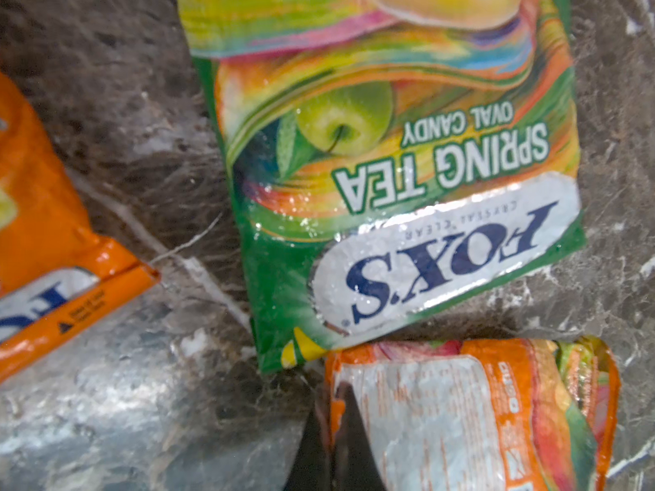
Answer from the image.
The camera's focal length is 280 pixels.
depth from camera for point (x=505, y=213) 8.5 cm
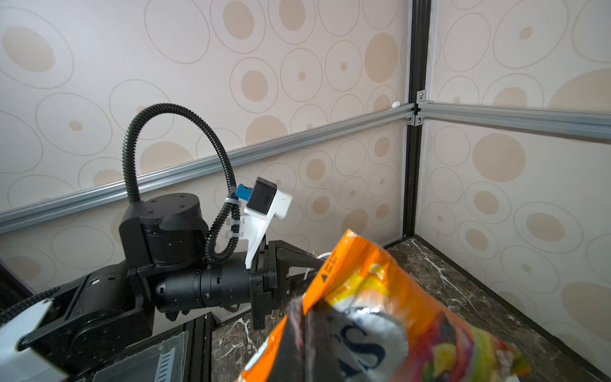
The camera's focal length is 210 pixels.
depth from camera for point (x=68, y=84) 36.9 cm
